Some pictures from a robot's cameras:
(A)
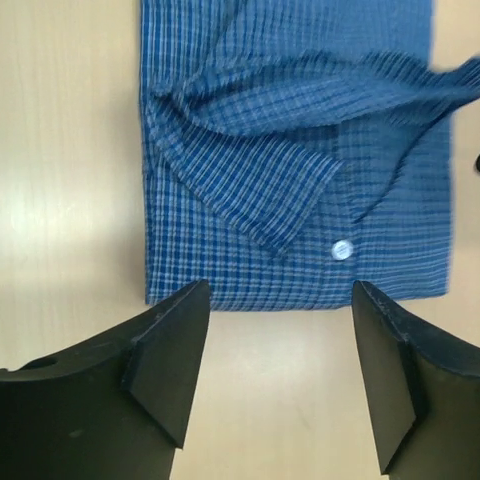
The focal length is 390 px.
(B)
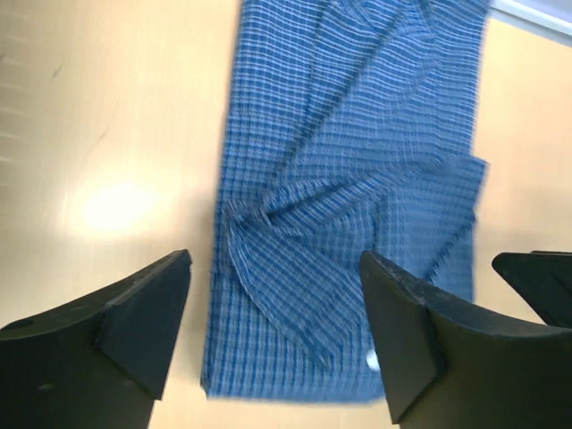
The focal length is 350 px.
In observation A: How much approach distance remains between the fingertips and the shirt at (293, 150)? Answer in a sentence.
The along-axis distance from the fingertips to the shirt at (293, 150) works out to 120 millimeters.
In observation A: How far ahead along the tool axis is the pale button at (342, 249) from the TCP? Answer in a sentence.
Counting only the direction the gripper points, the pale button at (342, 249) is ahead of the jaw tips by 80 millimeters.
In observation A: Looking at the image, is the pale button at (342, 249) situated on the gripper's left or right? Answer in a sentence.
Relative to the end effector, the pale button at (342, 249) falls on the right.
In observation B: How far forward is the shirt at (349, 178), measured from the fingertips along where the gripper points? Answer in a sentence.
Only counting the approach direction, the shirt at (349, 178) is forward of the fingertip plane by 129 millimeters.
